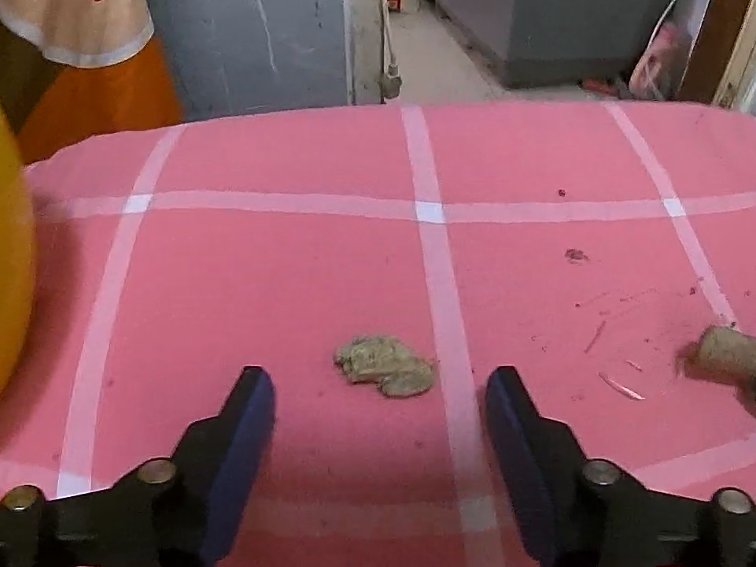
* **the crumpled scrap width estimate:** 1.4 centimetres
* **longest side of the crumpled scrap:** 2.7 centimetres
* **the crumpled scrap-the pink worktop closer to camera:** the crumpled scrap
